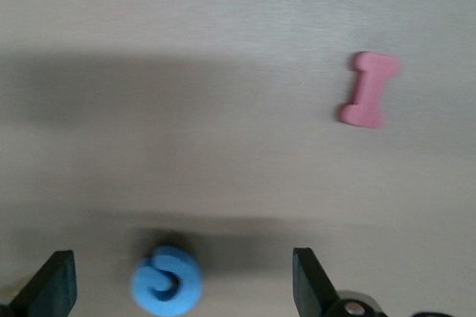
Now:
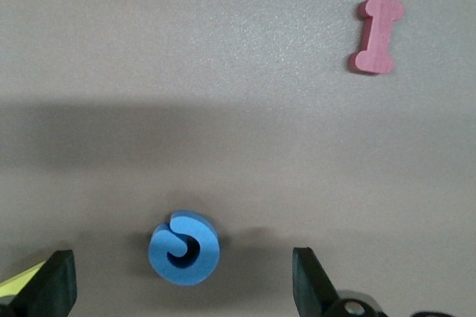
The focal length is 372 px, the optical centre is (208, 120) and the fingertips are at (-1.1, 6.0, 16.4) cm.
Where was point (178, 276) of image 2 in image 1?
[161, 307]
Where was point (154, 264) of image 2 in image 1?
[137, 297]
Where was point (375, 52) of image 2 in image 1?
[366, 106]
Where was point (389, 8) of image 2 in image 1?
[384, 64]
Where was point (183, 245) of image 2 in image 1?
[166, 281]
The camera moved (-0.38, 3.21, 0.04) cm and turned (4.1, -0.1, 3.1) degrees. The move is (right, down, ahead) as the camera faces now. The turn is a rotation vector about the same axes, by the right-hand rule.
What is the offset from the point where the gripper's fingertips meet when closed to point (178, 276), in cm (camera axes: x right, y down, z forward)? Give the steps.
Same point in image 1: (161, 307)
Lens distortion: small
Corrected for the turn = (161, 307) rotated by (-4.1, 0.1, -3.1) degrees = (171, 344)
Shift in y = 344 - 276 = 68 px
Pixels from centre = 344 - 120 = 224 px
Depth = (focal length × move down - pixels from centre × move ahead) / shift = (372 × 3.21 - 224 × 0.04) / 68 = (1194.12 - 8.96) / 68 = 1185.16 / 68 = 17.4 cm
Right of the camera = (x - centre x) × depth / focal length = (178 - 208) × 17.4 / 372 = -1.4 cm
Down from the camera = (y - centre y) × depth / focal length = (276 - 120) × 17.4 / 372 = 7.3 cm
From the fingertips = (right, down, depth) - fingertips = (-1.4, 7.3, 17.4) - (-1.1, 6.0, 16.4) = (-0.3, 1.3, 1.0) cm
If I closed now, would that point be between the fingertips? maybe
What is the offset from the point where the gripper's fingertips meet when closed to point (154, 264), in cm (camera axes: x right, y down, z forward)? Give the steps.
Same point in image 1: (137, 297)
Lens distortion: small
Corrected for the turn = (137, 297) rotated by (-4.1, 0.1, -3.1) degrees = (146, 335)
Shift in y = 335 - 264 = 71 px
Pixels from centre = 335 - 120 = 215 px
Depth = (focal length × move down - pixels from centre × move ahead) / shift = (372 × 3.21 - 215 × 0.04) / 71 = (1194.12 - 8.6) / 71 = 1185.52 / 71 = 16.7 cm
Right of the camera = (x - centre x) × depth / focal length = (154 - 208) × 16.7 / 372 = -2.4 cm
Down from the camera = (y - centre y) × depth / focal length = (264 - 120) × 16.7 / 372 = 6.5 cm
From the fingertips = (right, down, depth) - fingertips = (-2.4, 6.5, 16.7) - (-1.1, 6.0, 16.4) = (-1.3, 0.5, 0.3) cm
If I closed now, would that point be between the fingertips? yes
